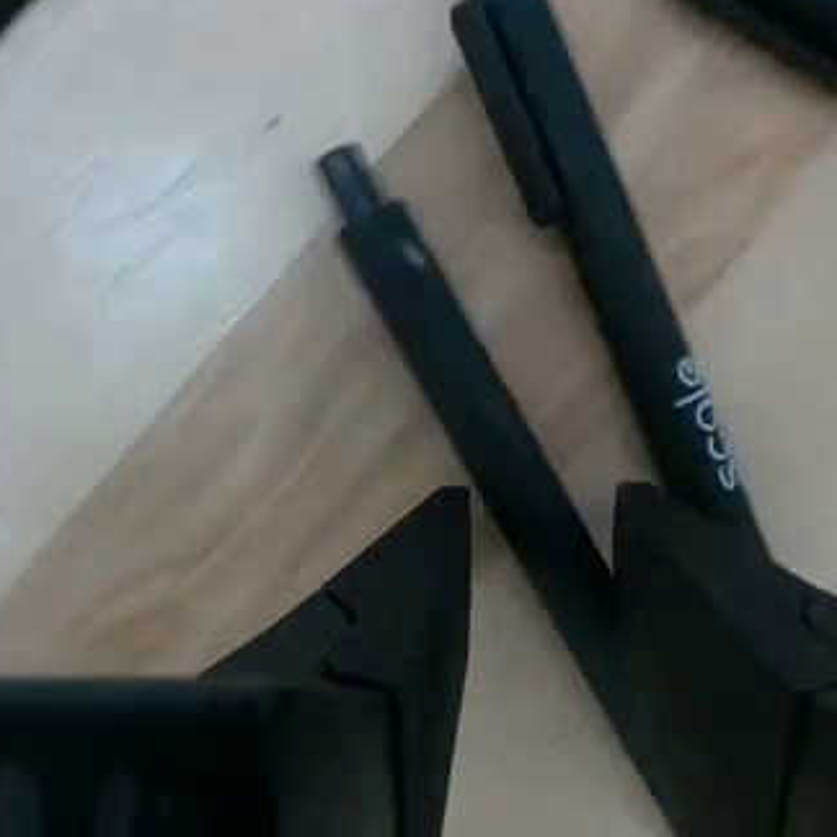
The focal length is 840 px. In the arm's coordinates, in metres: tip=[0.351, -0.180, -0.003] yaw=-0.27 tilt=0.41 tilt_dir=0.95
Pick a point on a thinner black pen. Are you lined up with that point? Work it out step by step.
Thinner black pen: pixel (453, 373)
Where the gripper would land: (548, 525)
Offset right in the picture ≈ -0.013 m
Offset up in the picture ≈ 0.019 m
Picture right, in the arm's axes = (cos(yaw), sin(yaw)) = (cos(-0.27), sin(-0.27)) = (0.964, -0.267)
Picture up, in the arm's axes = (-sin(yaw), cos(yaw)) = (0.267, 0.964)
Move = offset right × picture right + offset up × picture up = -0.013 × (0.964, -0.267) + 0.019 × (0.267, 0.964) = (-0.007, 0.022) m
New position = tip + move = (0.351, -0.180) + (-0.007, 0.022) = (0.344, -0.158) m
Distance to move = √((-0.007)² + 0.022²) = 0.023 m
Lined up (within 0.02 m)? 0.023 ≥ 0.02, so no
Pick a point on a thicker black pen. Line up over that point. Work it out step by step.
Thicker black pen: pixel (610, 295)
Where the gripper would land: (548, 525)
Offset right in the picture ≈ 0.008 m
Offset up in the picture ≈ 0.029 m
Picture right, in the arm's axes = (cos(yaw), sin(yaw)) = (cos(-0.27), sin(-0.27)) = (0.964, -0.267)
Picture up, in the arm's axes = (-sin(yaw), cos(yaw)) = (0.267, 0.964)
Move = offset right × picture right + offset up × picture up = 0.008 × (0.964, -0.267) + 0.029 × (0.267, 0.964) = (0.015, 0.026) m
New position = tip + move = (0.351, -0.180) + (0.015, 0.026) = (0.366, -0.154) m
Distance to move = √(0.015² + 0.026²) = 0.030 m
Already lined up (within 0.02 m)? 0.030 ≥ 0.02, so no
